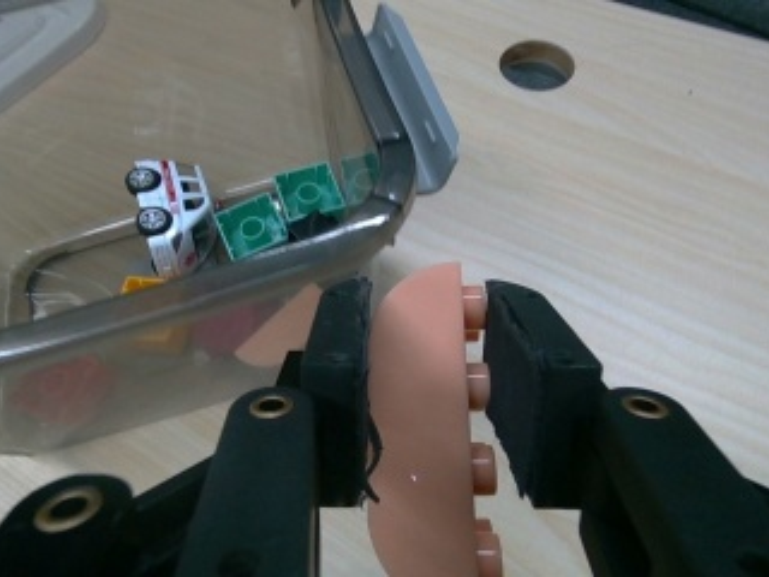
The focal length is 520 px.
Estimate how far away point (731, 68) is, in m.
0.34
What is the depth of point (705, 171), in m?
0.30
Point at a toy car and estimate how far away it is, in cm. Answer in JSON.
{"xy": [167, 186], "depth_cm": 26.9}
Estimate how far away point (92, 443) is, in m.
0.25
